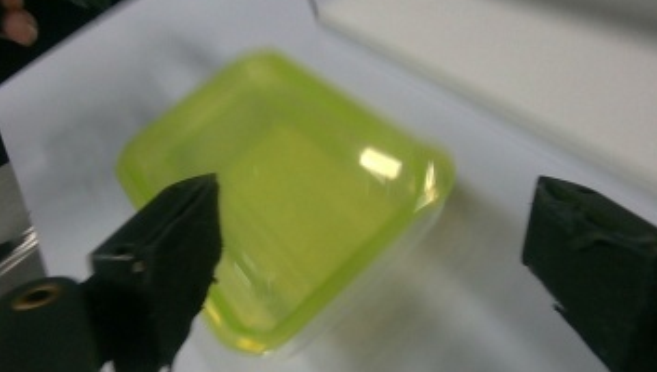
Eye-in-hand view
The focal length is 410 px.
**distance camera the lid located at (283, 188)**
In this image, the depth of the lid located at (283, 188) is roughly 23.8 cm.

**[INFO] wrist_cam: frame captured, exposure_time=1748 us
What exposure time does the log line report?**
1748 us

**how far apart the lid located at (283, 188) and the spot at (576, 62)**
The actual distance between the lid located at (283, 188) and the spot at (576, 62) is close to 17.2 cm.

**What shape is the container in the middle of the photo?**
Rectangular with rounded corners

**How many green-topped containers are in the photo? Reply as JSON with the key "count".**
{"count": 1}

**I'm checking: the spot at (576, 62) further than 13 cm from the camera? (yes/no)**
Yes

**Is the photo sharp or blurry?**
It is blurry, with soft edges throughout.

**Can you estimate how far the spot at (164, 101) is from the spot at (432, 119)?**
The segment joining the spot at (432, 119) and the spot at (164, 101) has a length of 20.9 cm.

